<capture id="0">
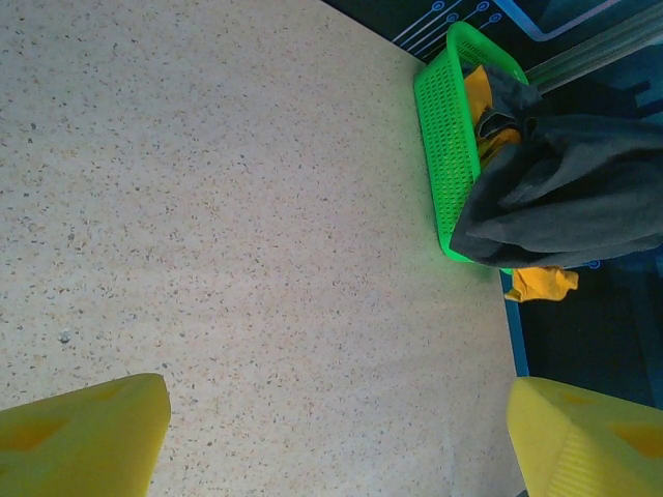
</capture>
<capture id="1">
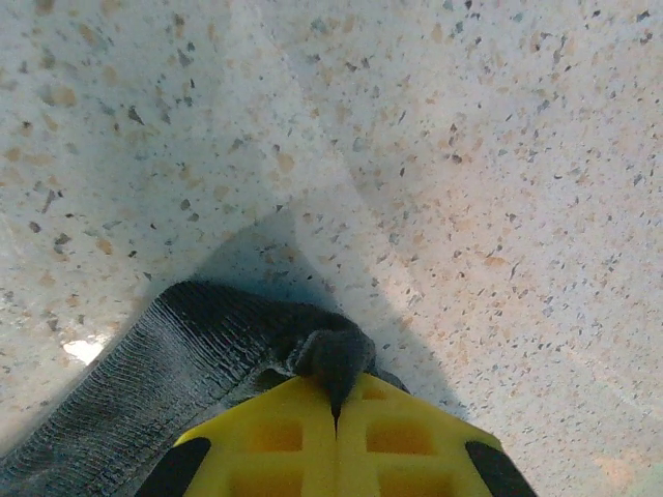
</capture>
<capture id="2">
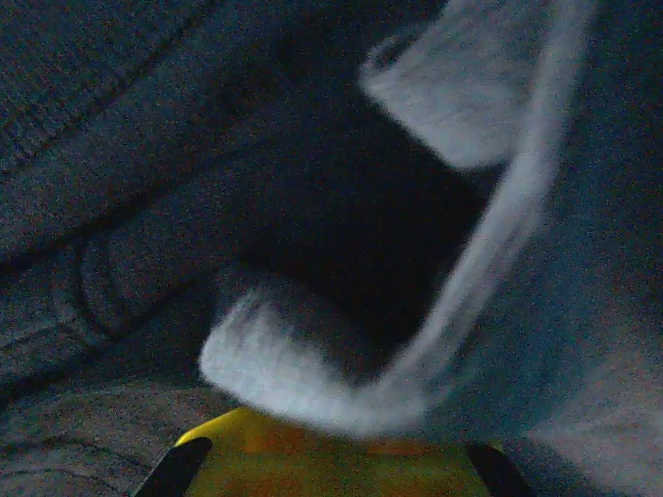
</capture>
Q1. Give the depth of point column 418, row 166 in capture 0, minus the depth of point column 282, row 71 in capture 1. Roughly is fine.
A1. 52 cm.

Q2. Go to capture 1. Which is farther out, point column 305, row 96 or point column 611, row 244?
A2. Point column 611, row 244.

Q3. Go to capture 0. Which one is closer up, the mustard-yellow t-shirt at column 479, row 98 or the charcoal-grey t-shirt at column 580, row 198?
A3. The charcoal-grey t-shirt.

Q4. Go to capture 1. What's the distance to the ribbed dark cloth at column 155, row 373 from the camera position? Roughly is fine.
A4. 8 cm.

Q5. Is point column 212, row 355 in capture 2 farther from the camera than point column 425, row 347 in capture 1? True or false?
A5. False.

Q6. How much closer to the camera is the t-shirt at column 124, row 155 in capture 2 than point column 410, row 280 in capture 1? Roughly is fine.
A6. 4 cm.

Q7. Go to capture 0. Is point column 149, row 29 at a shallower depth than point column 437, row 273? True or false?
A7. True.

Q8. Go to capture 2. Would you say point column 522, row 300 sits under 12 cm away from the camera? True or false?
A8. True.

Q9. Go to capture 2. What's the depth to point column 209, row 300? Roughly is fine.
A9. 8 cm.

